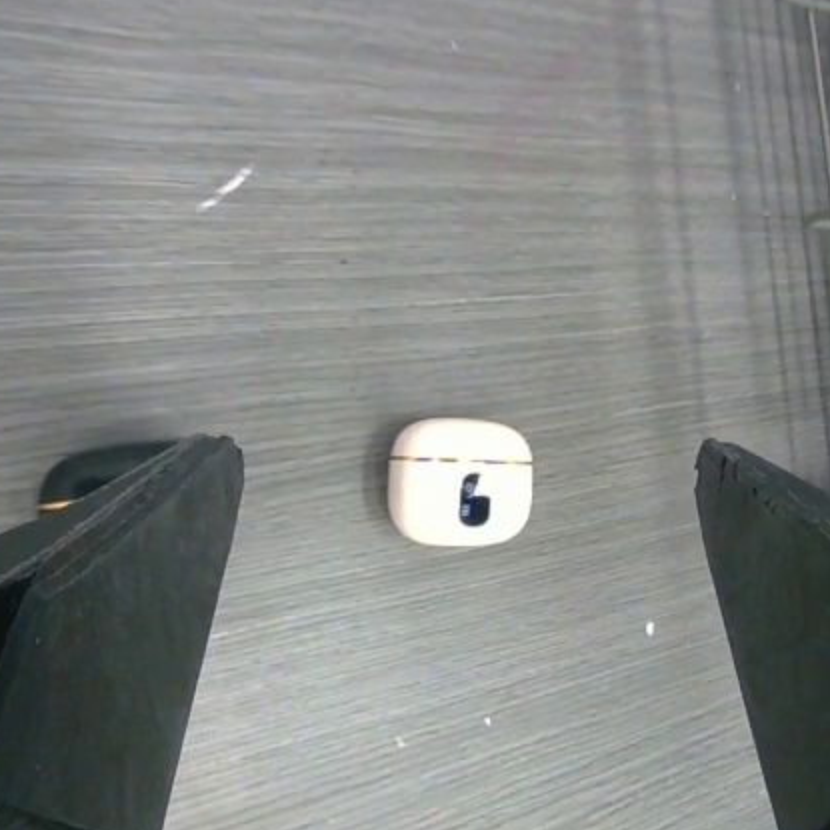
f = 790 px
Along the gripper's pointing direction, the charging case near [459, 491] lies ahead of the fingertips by 58 mm.
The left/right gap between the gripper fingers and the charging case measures 5 mm left.
